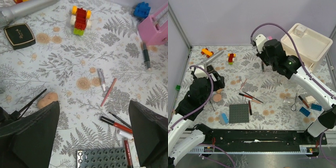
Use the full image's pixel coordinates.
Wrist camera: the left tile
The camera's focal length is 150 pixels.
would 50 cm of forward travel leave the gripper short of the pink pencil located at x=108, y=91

nope

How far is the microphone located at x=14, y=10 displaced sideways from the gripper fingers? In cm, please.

left by 22 cm

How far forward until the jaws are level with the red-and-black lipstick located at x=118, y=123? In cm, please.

10 cm

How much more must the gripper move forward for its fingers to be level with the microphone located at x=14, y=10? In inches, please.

13 in

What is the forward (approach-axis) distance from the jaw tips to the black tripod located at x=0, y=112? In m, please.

0.02 m

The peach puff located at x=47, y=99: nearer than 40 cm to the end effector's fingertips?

yep

